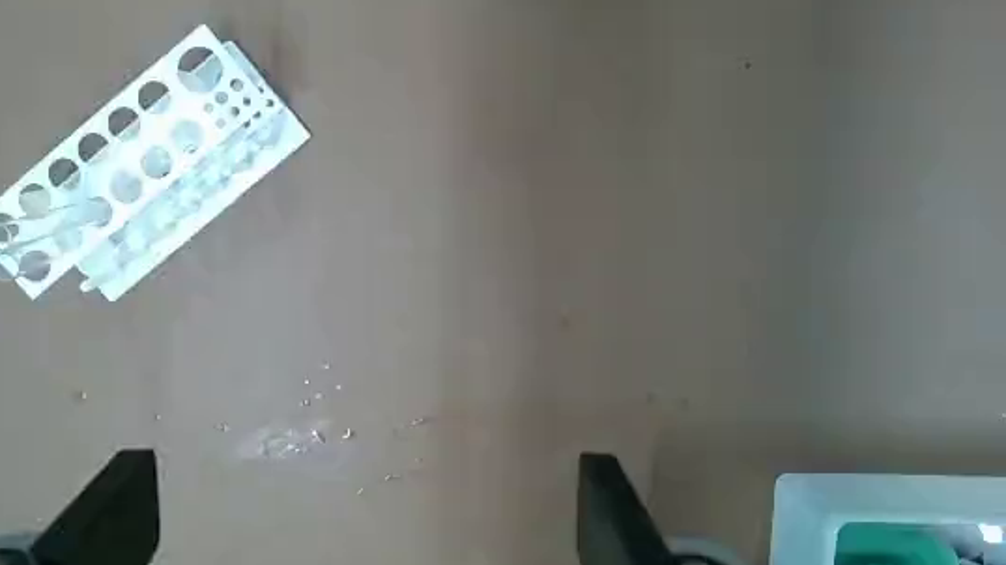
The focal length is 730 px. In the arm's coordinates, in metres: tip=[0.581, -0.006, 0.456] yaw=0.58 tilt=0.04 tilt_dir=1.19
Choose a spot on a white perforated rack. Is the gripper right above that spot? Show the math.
White perforated rack: pixel (189, 135)
Where the gripper would land: (393, 232)
Offset right in the picture: about -0.138 m
Offset up in the picture: about 0.079 m
Picture right, in the arm's axes = (cos(yaw), sin(yaw)) = (cos(0.58), sin(0.58)) = (0.836, 0.548)
Picture up, in the arm's axes = (-sin(yaw), cos(yaw)) = (-0.548, 0.836)
Move = offset right * picture right + offset up * picture up = -0.138 * (0.836, 0.548) + 0.079 * (-0.548, 0.836) = (-0.159, -0.010) m
Goal = tip + move = (0.581, -0.006) + (-0.159, -0.010) = (0.422, -0.016) m
Length of the move = sqrt((-0.159)^2 + (-0.010)^2) = 0.159 m
Lined up (within 0.02 m)? 0.159 >= 0.02, so no
